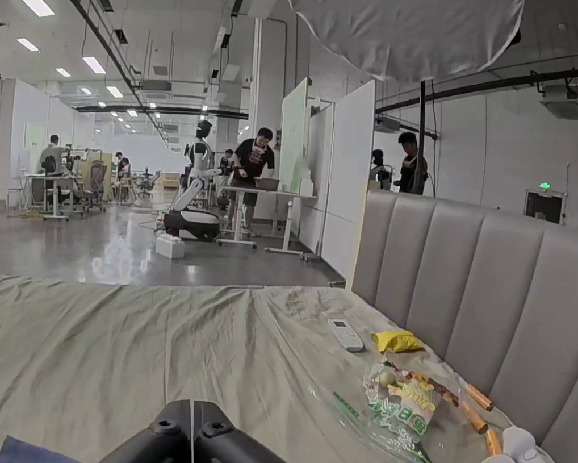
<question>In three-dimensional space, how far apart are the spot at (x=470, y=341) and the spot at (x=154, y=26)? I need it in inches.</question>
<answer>About 317.7 inches.</answer>
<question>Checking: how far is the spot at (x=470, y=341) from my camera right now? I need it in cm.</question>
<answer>The depth is 61.4 centimetres.</answer>
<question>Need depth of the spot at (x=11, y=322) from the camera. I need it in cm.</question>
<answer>Looks like 49.3 centimetres.</answer>
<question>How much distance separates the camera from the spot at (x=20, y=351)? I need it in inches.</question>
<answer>16.3 inches or so.</answer>
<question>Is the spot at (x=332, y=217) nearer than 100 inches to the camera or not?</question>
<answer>nope</answer>
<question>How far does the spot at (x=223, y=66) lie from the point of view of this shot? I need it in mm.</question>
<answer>Depth: 6851 millimetres.</answer>
